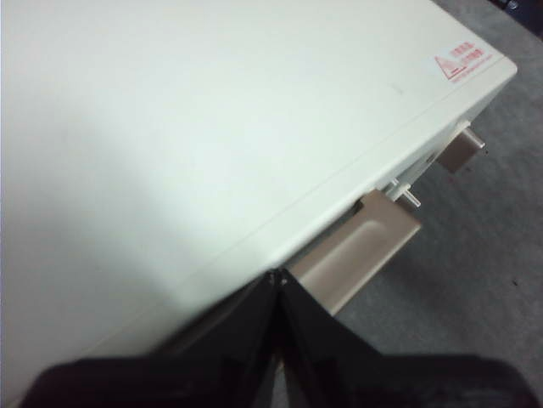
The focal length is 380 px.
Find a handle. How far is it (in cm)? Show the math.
Location: (356, 251)
Edge pixels: (336, 230), (377, 270)
Apparent span = sqrt((377 - 336)^2 + (270 - 230)^2) = 57 px
Physical span ≈ 2.2 cm
Depth = focal length * physical span / apparent span = 380 * 2.2 / 57 = 14.7 cm
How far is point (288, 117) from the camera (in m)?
0.171
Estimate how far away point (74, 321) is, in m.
0.116
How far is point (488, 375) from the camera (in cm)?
5.3
